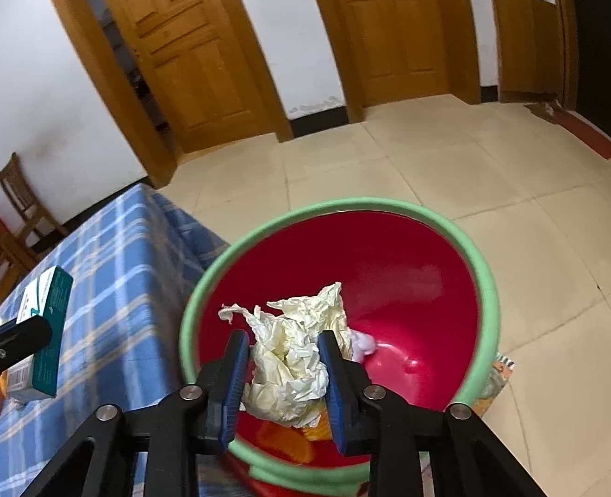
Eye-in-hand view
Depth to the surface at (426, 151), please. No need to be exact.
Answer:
1.2 m
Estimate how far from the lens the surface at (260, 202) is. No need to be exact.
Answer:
1.3 m
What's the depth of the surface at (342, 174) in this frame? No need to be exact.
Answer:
1.3 m
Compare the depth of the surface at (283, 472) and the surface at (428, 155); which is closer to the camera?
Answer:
the surface at (283, 472)
